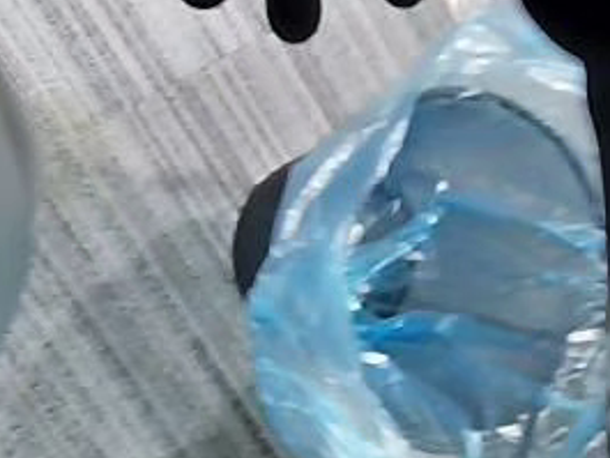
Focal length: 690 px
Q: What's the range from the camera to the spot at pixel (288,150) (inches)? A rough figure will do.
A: 25
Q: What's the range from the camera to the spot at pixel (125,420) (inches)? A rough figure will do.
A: 24
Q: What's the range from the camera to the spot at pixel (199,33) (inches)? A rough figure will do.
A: 24
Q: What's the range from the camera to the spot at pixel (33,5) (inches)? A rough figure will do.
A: 23
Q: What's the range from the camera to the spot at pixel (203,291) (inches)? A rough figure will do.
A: 24
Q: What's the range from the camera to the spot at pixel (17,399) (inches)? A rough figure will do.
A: 23
